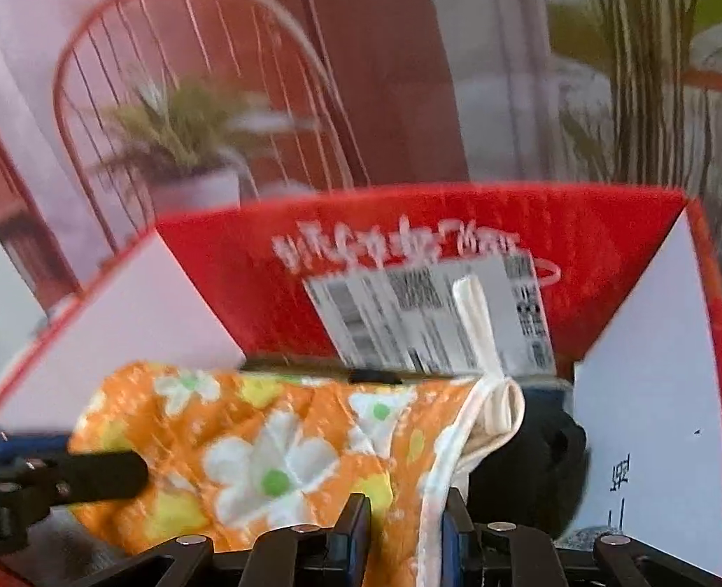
Please determine whether the point at x=240, y=200 is closer to the camera than the point at x=96, y=529. Return a boolean. -> False
Please identify which of the point at x=681, y=111 and the point at x=368, y=74 is nearest the camera. -> The point at x=681, y=111 is closer.
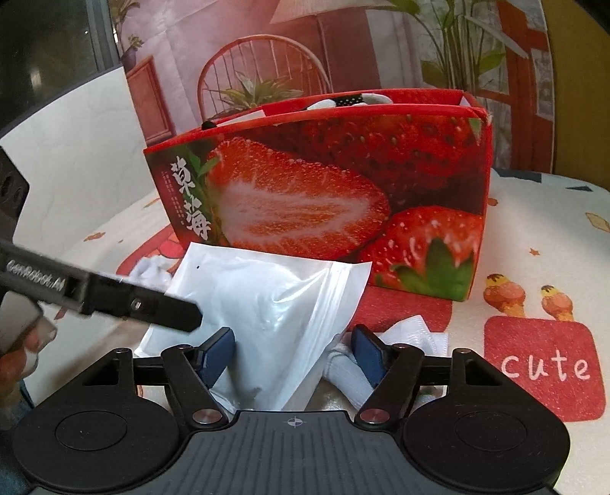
Please determine whether the point at x=161, y=98 is closer to the camera than the point at x=255, y=176. Return a boolean. -> False
Please identify which of the point at x=255, y=51 and the point at x=428, y=288 is nearest the camera. -> The point at x=428, y=288 is closer.
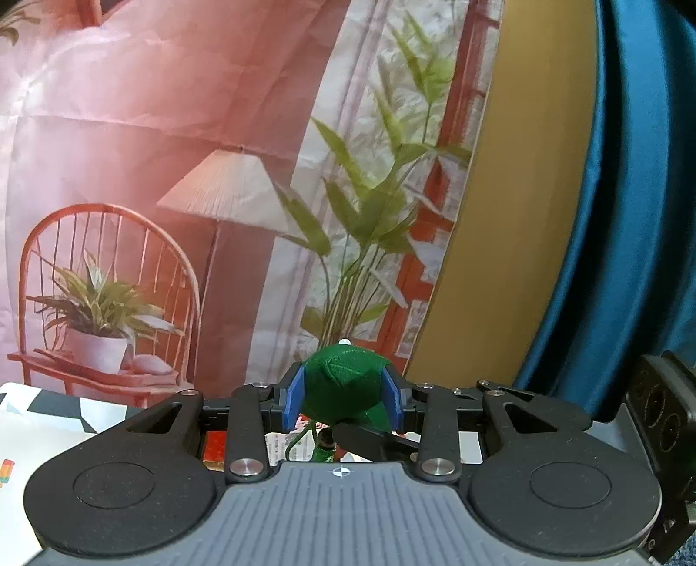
Please determine whether the point at x=377, y=472 is closer to the camera than the point at x=277, y=376. Return a boolean. -> True
Please identify which of the point at x=480, y=346 and the point at x=425, y=136 is nearest the camera. -> The point at x=425, y=136 is closer.
